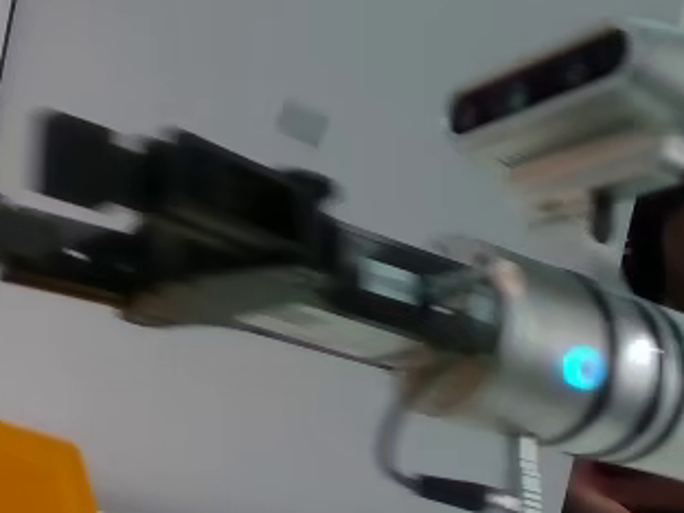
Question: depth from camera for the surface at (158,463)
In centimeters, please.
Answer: approximately 80.5 cm

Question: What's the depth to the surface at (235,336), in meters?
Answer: approximately 0.793 m

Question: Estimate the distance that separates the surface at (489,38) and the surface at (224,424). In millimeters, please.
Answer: approximately 274 mm

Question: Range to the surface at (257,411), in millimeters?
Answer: approximately 794 mm

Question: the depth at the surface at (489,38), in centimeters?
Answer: approximately 76.3 cm

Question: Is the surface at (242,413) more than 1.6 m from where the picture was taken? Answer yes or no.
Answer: no

